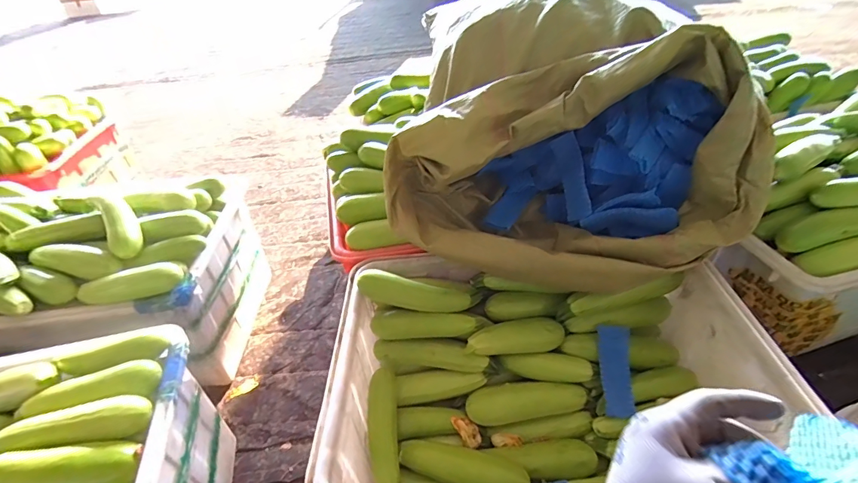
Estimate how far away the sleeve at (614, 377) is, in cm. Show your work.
Edges: (612, 325), (619, 418)
Physical span ≈ 18.0 cm
Apparent span = √((619 - 612)² + (418 - 325)²) = 93 px
Focal length ≈ 430 px
Distance from the camera = focal length × physical span / apparent span = 430 × 18.0 / 93 = 83.2 cm
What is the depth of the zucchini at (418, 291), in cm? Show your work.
Edges: (356, 281), (476, 302)
Physical span ≈ 24.0 cm
Apparent span = √((476 - 356)² + (302 - 281)²) = 122 px
Distance from the camera = focal length × physical span / apparent span = 430 × 24.0 / 122 = 84.6 cm
